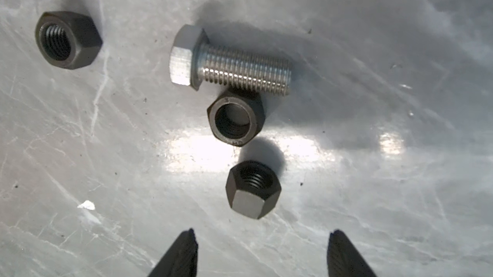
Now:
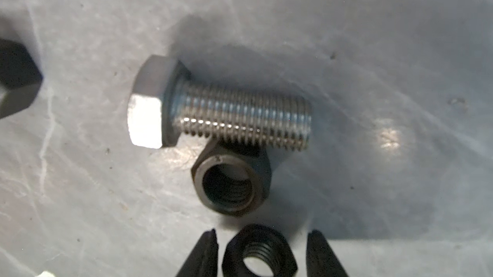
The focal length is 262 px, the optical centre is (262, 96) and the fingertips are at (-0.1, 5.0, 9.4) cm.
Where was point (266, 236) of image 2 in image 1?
[258, 168]
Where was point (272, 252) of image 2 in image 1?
[263, 179]
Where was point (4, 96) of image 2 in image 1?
[79, 52]
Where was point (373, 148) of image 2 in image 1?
[338, 100]
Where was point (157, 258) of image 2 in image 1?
[176, 189]
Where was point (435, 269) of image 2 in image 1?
[386, 199]
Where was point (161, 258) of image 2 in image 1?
[179, 189]
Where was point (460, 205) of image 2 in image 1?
[402, 146]
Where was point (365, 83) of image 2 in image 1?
[332, 51]
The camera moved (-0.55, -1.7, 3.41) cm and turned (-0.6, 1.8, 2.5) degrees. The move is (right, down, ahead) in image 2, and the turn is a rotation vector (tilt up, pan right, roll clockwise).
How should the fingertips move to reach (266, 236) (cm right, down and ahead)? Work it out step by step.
Same point in image 1: (258, 168)
Lens distortion: small
With the camera's turn undone = (258, 168) rotated by (0.6, -1.8, -2.5) degrees = (253, 165)
Disparity in y = 165 - 236 = -71 px
Pixels from centre = 165 - 96 = 69 px
Depth = (focal length × move down - pixels from centre × move ahead) / disparity = (262 × (-1.7) - 69 × 3.41) / (-71) = (-445.4 - 235.29) / (-71) = -680.69 / (-71) = 9.6 cm
Right of the camera ≈ 0.1 cm
Down from the camera ≈ 4.8 cm
Offset = (right, down, depth) - fingertips = (0.1, 4.8, 9.6) - (-0.1, 5.0, 9.4) = (0.2, -0.2, 0.2) cm
Between the fingers? yes
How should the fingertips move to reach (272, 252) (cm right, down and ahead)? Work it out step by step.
Same point in image 1: (263, 179)
Lens distortion: small
With the camera's turn undone = (263, 179) rotated by (0.6, -1.8, -2.5) degrees = (258, 176)
Disparity in y = 176 - 252 = -76 px
Pixels from centre = 176 - 96 = 80 px
Depth = (focal length × move down - pixels from centre × move ahead) / disparity = (262 × (-1.7) - 80 × 3.41) / (-76) = (-445.4 - 272.8) / (-76) = -718.2 / (-76) = 9.5 cm
Right of the camera ≈ 0.4 cm
Down from the camera ≈ 5.3 cm
Offset = (right, down, depth) - fingertips = (0.4, 5.3, 9.5) - (-0.1, 5.0, 9.4) = (0.5, 0.3, 0.1) cm
Between the fingers? yes
